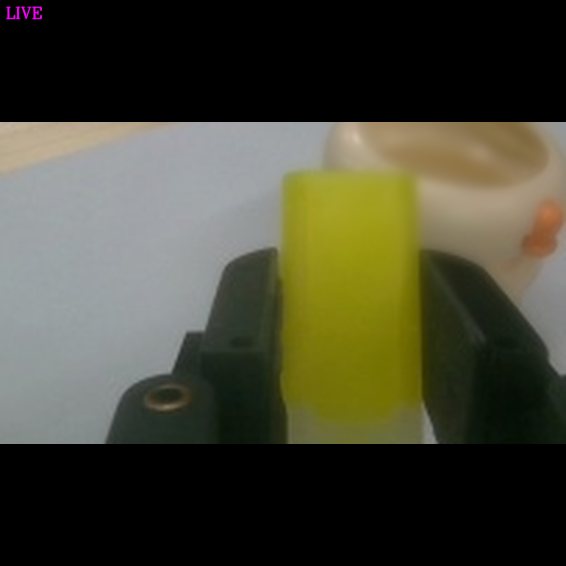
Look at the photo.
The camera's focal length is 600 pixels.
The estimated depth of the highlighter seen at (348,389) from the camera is 9.1 centimeters.
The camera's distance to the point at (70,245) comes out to 32.7 centimeters.
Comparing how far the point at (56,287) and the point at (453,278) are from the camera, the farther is the point at (56,287).
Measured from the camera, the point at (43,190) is 36.0 centimeters away.
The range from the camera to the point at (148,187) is 36.8 centimeters.
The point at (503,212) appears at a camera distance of 21.6 centimeters.
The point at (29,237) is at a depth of 32.9 centimeters.
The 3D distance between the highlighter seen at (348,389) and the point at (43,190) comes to 31.8 centimeters.
